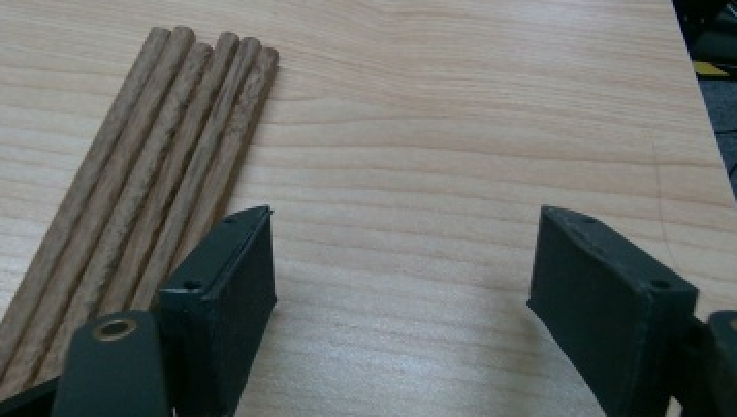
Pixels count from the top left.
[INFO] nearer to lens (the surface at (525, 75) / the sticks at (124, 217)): the sticks at (124, 217)
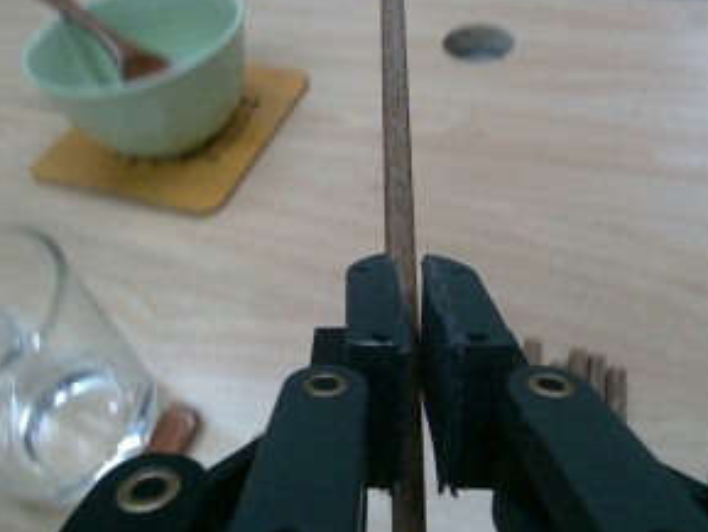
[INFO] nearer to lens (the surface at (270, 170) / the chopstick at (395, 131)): the chopstick at (395, 131)
